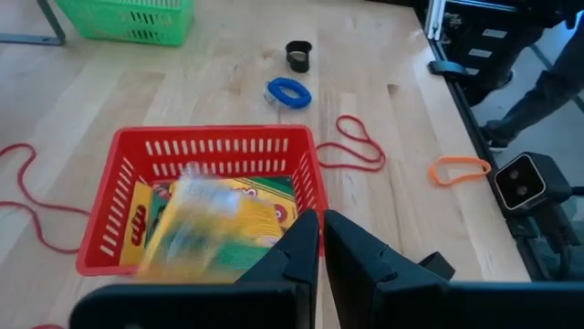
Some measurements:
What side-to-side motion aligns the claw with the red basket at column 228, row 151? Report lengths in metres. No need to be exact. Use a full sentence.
In the left-right direction, the red basket at column 228, row 151 is displaced from the claw by 0.07 m left.

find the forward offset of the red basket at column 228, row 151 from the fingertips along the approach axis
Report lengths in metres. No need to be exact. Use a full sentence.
Ignoring sideways offset, the red basket at column 228, row 151 is ahead of the fingertips along the gripper's axis by 0.14 m.

